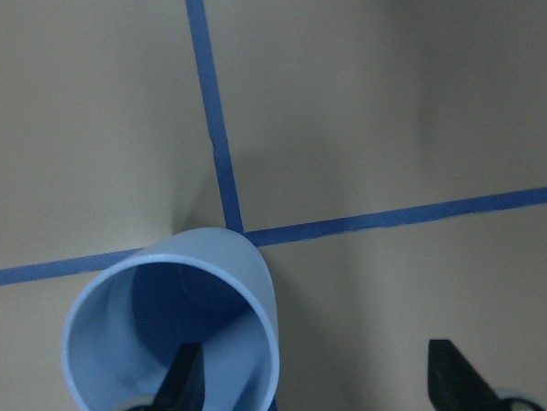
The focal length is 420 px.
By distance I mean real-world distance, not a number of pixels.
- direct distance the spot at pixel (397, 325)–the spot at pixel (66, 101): 230 mm
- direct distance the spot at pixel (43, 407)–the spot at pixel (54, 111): 187 mm
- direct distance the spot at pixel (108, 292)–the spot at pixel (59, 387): 134 mm
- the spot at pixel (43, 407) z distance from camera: 273 mm
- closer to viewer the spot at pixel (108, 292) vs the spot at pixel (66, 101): the spot at pixel (108, 292)
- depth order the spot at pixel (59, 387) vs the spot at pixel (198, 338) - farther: the spot at pixel (59, 387)
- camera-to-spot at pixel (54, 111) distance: 239 mm
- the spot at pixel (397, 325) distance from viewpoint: 250 mm
